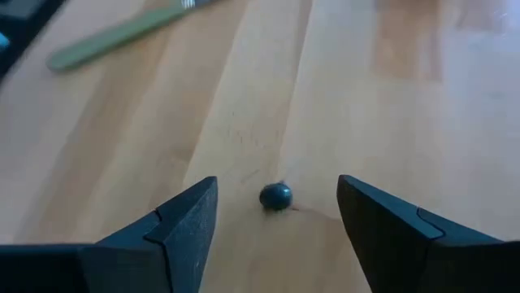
1. how wide the small dark berry is?
A. 0.034 m
B. 0.016 m
B. 0.016 m
